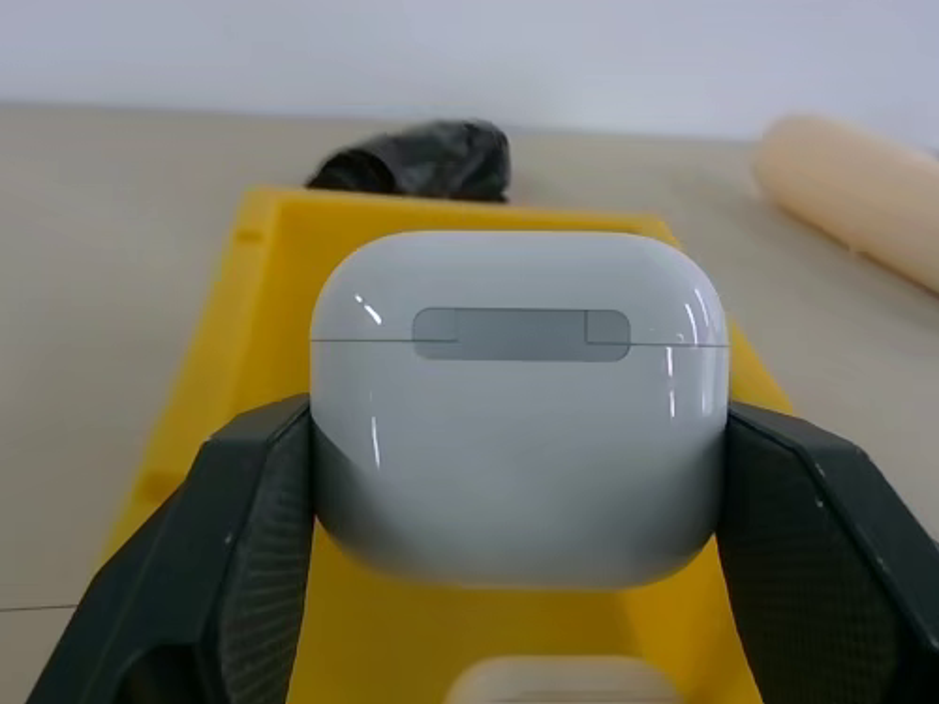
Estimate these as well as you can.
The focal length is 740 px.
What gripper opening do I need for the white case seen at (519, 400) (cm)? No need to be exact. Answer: About 5 cm.
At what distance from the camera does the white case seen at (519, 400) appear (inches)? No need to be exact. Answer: About 3 in from the camera.
